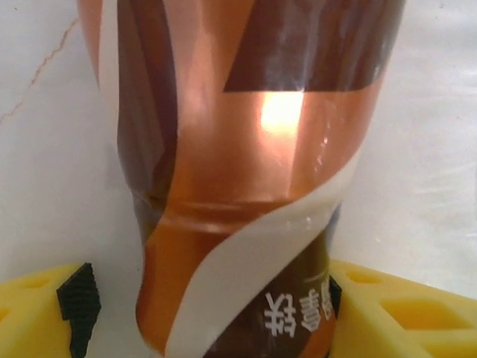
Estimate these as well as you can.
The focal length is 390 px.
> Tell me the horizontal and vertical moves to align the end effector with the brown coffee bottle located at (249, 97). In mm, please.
6 mm to the right / 55 mm up.
